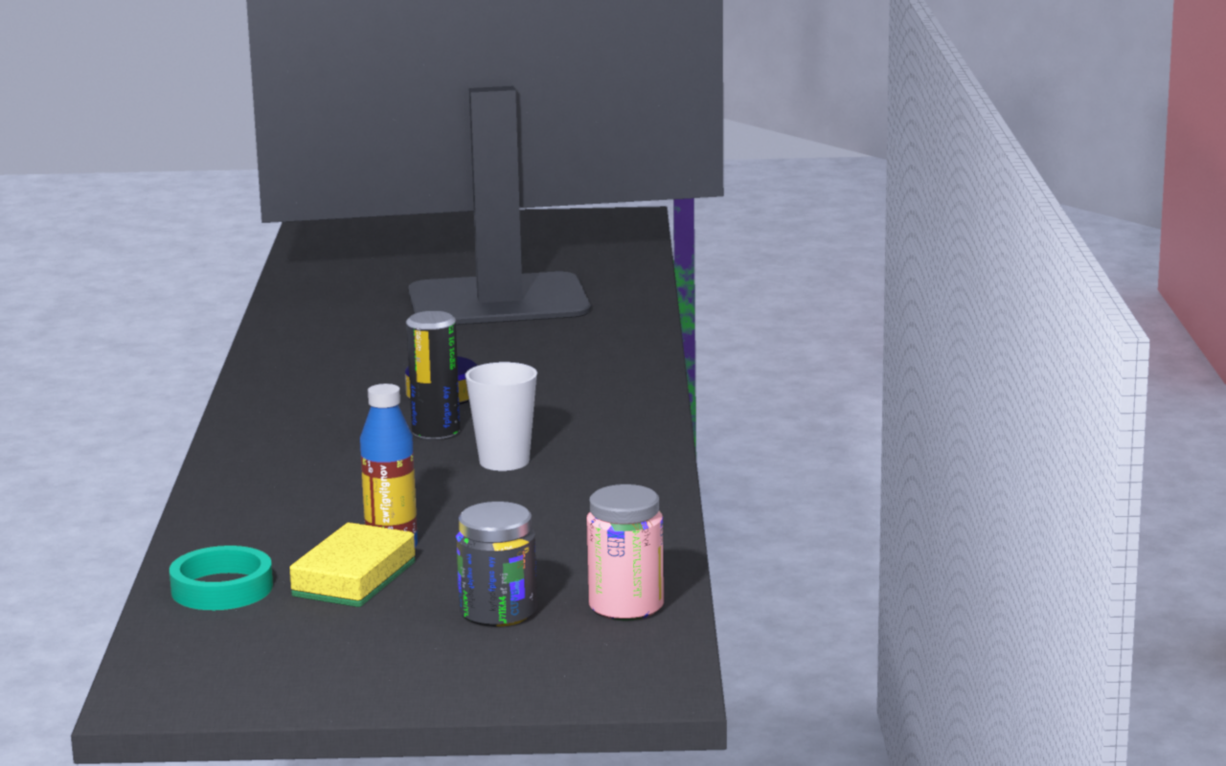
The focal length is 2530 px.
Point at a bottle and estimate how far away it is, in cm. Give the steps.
Position in the image: (388, 463)
Edge pixels: (383, 384), (390, 528)
Size in pixels = sqrt((390 - 383)^2 + (528 - 384)^2) = 144 px
Physical size ≈ 14.2 cm
Depth = focal length * physical size / size in pixels = 2530 * 14.2 / 144 = 249.5 cm
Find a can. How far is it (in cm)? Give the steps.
Position in the image: (433, 375)
Edge pixels: (430, 311), (436, 440)
Size in pixels = sqrt((436 - 430)^2 + (440 - 311)^2) = 129 px
Physical size ≈ 14.1 cm
Depth = focal length * physical size / size in pixels = 2530 * 14.1 / 129 = 276.5 cm
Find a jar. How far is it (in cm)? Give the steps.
Position in the image: (624, 552)
Edge pixels: (624, 484), (626, 619)
Size in pixels = sqrt((626 - 624)^2 + (619 - 484)^2) = 135 px
Physical size ≈ 12.3 cm
Depth = focal length * physical size / size in pixels = 2530 * 12.3 / 135 = 230.5 cm
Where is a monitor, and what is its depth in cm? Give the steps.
Position in the image: (485, 122)
Edge pixels: (258, 162), (723, 162)
Size in pixels = 723 - 258 = 465 px
Physical size ≈ 58.2 cm
Depth = focal length * physical size / size in pixels = 2530 * 58.2 / 465 = 316.7 cm
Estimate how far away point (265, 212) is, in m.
3.126
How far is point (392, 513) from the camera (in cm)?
244.3
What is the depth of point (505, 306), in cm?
316.0
